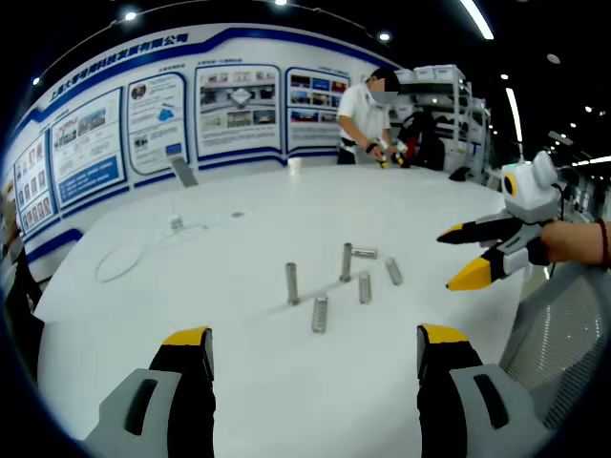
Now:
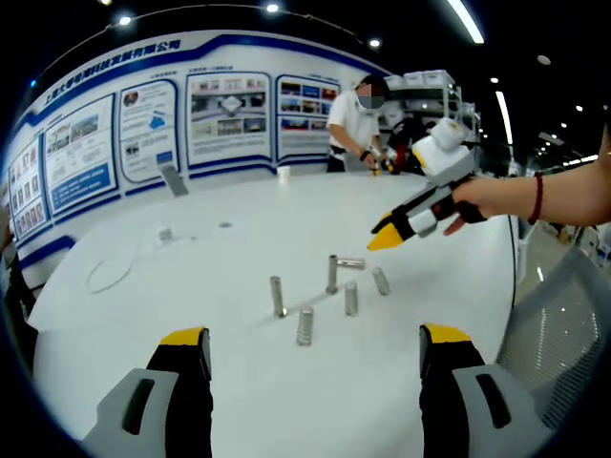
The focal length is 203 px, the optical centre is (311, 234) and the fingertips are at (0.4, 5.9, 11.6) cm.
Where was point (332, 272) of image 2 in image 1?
[347, 260]
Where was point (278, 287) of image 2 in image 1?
[293, 274]
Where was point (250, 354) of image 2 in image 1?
[263, 341]
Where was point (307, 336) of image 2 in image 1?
[321, 324]
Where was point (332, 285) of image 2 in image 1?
[346, 274]
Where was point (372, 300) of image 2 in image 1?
[385, 289]
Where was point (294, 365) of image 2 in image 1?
[307, 352]
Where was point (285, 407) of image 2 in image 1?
[298, 395]
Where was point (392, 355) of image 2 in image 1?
[402, 342]
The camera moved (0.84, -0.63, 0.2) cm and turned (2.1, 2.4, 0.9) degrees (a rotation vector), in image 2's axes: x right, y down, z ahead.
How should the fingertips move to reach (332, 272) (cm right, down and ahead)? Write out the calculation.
In image 1: (347, 260)
Lens distortion: small
Corrected for the turn = (347, 260) rotated by (-2.1, -2.4, -0.9) degrees = (339, 267)
Parallax in x = 339 - 332 = 7 px, too small to triangulate
Depth by eye ≈ 26.6 cm
Right of the camera ≈ 2.9 cm
Down from the camera ≈ 5.1 cm
Offset = (right, down, depth) - fingertips = (2.9, 5.1, 26.6) - (0.4, 5.9, 11.6) = (2.5, -0.8, 15.0) cm
Would the fingertips close on that exact spot? no
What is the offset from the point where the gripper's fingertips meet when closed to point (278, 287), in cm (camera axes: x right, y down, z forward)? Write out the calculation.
In image 1: (293, 274)
Lens distortion: small
Corrected for the turn = (293, 274) rotated by (-2.1, -2.4, -0.9) degrees = (285, 282)
Parallax in x = 285 - 278 = 7 px, too small to triangulate
Depth by eye ≈ 21.9 cm
Right of the camera ≈ -3.7 cm
Down from the camera ≈ 6.0 cm
Offset = (right, down, depth) - fingertips = (-3.7, 6.0, 21.9) - (0.4, 5.9, 11.6) = (-4.1, 0.1, 10.3) cm
Would the fingertips close on that exact spot? no
